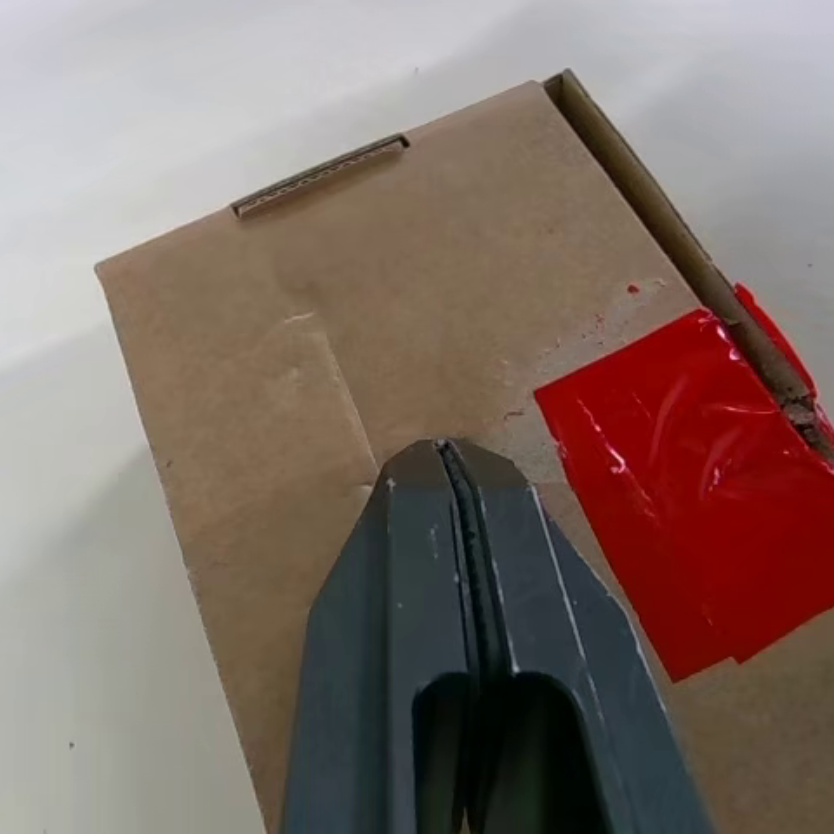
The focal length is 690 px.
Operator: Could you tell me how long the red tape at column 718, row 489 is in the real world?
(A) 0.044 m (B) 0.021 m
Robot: A
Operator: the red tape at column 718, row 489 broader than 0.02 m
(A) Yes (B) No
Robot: A
